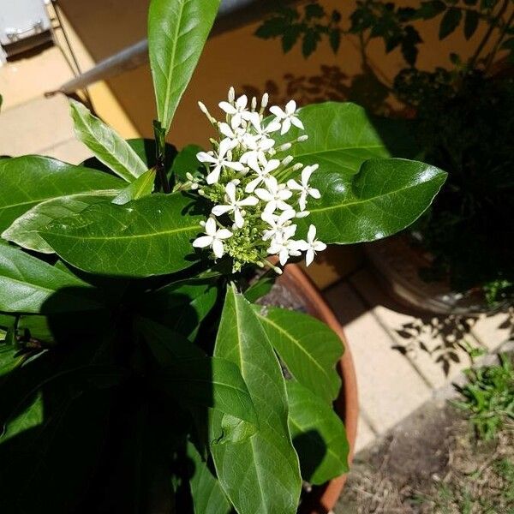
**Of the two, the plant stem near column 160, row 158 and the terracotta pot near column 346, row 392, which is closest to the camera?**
the plant stem

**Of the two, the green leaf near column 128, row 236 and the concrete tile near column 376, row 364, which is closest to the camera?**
the green leaf

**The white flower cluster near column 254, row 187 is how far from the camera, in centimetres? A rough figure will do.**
62 centimetres

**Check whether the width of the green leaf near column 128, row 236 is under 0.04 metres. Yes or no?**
no

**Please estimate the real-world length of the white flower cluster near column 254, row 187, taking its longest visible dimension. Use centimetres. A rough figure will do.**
13 centimetres

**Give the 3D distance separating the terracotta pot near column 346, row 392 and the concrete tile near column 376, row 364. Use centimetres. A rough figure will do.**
27 centimetres

